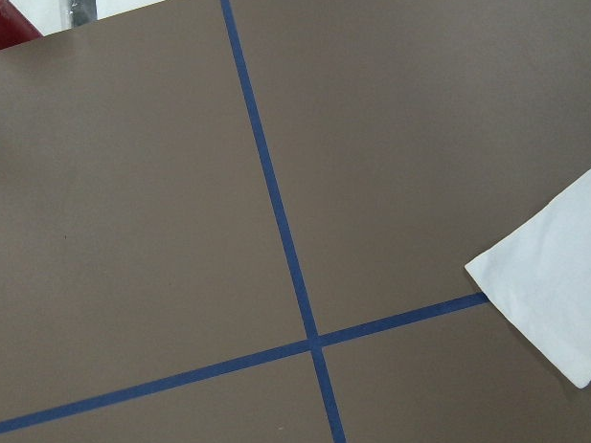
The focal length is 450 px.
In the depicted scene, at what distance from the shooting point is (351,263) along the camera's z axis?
0.403 metres

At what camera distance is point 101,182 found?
0.448 metres

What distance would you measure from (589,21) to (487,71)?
0.118m

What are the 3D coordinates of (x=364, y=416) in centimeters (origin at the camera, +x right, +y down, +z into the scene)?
(5.8, 16.3, 36.9)

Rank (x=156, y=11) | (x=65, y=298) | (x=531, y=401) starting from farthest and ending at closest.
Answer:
(x=156, y=11) > (x=65, y=298) > (x=531, y=401)

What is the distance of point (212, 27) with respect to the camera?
0.483 metres

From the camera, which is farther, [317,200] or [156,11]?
[156,11]

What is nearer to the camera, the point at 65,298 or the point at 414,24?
the point at 65,298

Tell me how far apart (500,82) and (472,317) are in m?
0.230

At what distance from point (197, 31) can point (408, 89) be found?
9.19 inches

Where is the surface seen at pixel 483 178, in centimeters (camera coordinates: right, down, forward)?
(17.4, -4.0, 41.2)

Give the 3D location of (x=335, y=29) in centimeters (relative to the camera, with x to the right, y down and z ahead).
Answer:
(4.2, -20.1, 46.8)

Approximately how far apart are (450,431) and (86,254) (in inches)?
14.27

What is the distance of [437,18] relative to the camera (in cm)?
46.0

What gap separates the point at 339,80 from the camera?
17.80 inches

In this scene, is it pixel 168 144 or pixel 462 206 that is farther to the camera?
pixel 168 144

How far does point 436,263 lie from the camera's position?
1.300 feet

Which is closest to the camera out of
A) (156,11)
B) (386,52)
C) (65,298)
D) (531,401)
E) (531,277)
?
(531,401)

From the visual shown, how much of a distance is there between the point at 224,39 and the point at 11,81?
239 millimetres

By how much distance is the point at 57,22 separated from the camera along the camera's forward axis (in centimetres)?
62.6

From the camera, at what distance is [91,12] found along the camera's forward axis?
0.626 meters

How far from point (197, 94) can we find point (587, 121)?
0.381 metres

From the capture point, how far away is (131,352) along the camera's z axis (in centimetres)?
40.1
